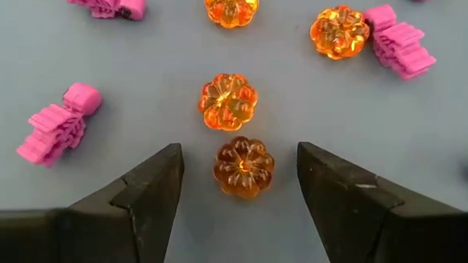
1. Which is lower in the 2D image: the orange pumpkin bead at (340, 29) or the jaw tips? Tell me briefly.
The jaw tips are lower in the 2D image.
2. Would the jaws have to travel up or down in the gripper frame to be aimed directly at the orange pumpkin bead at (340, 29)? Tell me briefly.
Go up.
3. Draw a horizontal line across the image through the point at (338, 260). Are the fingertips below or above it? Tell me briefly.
The fingertips appear above the point at (338, 260) in the image.
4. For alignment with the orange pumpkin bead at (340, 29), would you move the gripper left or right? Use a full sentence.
Measured against the claw, the orange pumpkin bead at (340, 29) lies right.
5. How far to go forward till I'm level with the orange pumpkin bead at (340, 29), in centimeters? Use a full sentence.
The fingertips would draw even with the orange pumpkin bead at (340, 29) after a forward move of 1.8 cm.
